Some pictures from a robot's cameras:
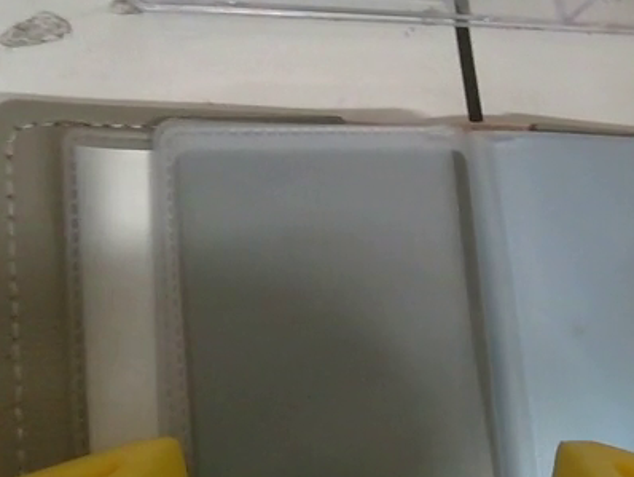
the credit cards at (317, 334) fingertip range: 2 centimetres
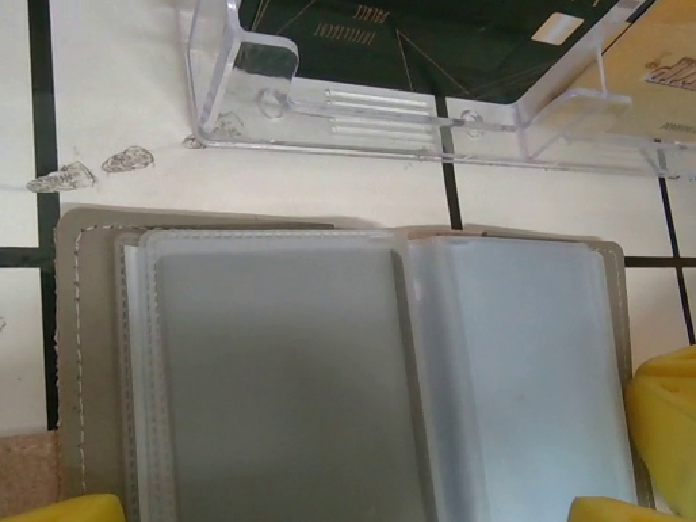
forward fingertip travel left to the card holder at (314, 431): 2 centimetres
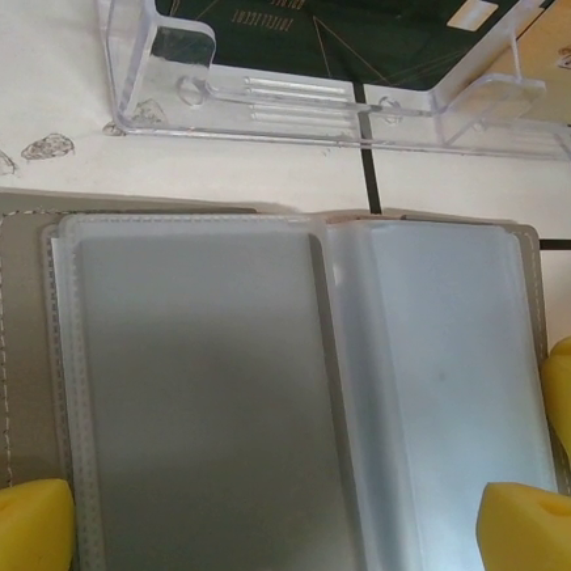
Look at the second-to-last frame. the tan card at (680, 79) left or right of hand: right
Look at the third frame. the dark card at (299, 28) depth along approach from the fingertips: 7 centimetres
